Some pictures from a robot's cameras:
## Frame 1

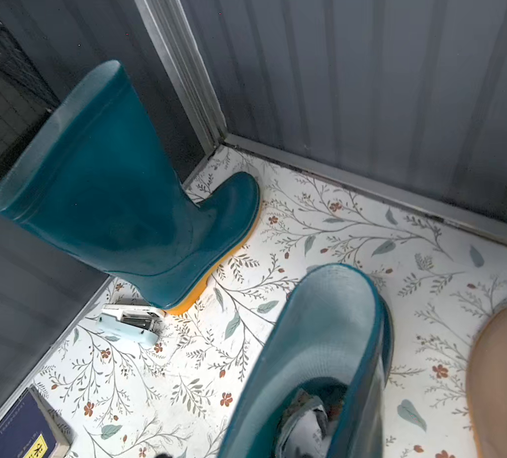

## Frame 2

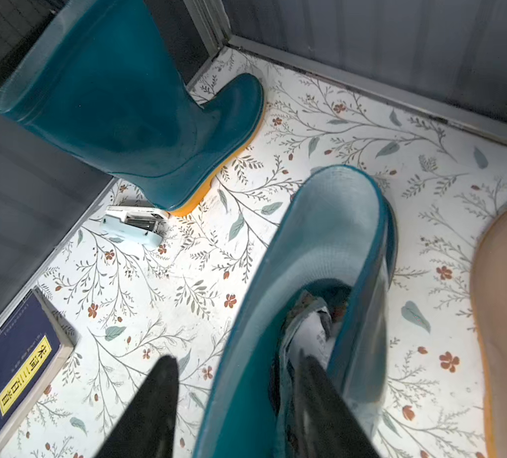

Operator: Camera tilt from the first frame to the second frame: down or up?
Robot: down
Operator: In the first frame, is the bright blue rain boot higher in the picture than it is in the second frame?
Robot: no
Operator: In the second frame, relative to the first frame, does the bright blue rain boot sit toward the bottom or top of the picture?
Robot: top
